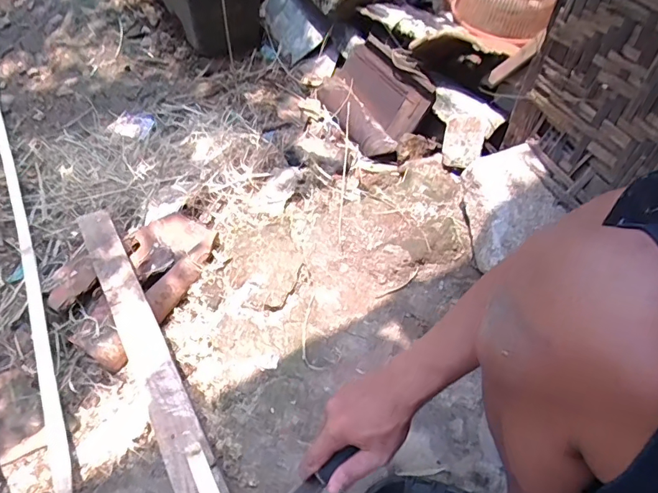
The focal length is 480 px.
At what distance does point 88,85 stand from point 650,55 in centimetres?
117.6

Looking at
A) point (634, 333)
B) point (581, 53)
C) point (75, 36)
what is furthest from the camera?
point (75, 36)

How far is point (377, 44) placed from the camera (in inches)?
43.43

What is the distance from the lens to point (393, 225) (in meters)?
0.90

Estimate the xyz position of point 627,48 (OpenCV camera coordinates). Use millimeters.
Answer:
(406, -270, 650)

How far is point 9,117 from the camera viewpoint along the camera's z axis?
1127mm

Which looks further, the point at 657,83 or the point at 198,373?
the point at 198,373

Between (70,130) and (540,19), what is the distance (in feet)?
3.67

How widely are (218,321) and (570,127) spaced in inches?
25.94

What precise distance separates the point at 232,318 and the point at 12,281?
430 millimetres

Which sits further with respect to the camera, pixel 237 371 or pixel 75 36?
pixel 75 36

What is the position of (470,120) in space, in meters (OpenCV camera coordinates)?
(0.288, -0.256, 0.971)

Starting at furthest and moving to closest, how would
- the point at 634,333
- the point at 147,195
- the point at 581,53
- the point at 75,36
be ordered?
the point at 75,36
the point at 147,195
the point at 581,53
the point at 634,333

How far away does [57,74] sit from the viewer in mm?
1221

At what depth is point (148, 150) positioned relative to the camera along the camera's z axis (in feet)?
3.42

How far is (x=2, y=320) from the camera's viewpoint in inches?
33.02

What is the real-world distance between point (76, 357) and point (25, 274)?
220 mm

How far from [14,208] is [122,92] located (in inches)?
15.01

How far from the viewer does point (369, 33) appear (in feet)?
3.67

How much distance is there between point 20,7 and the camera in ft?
4.37

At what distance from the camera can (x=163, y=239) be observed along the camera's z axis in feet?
2.89

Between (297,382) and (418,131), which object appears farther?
(418,131)

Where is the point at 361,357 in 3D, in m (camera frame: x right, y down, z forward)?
(0.051, 0.173, 0.740)
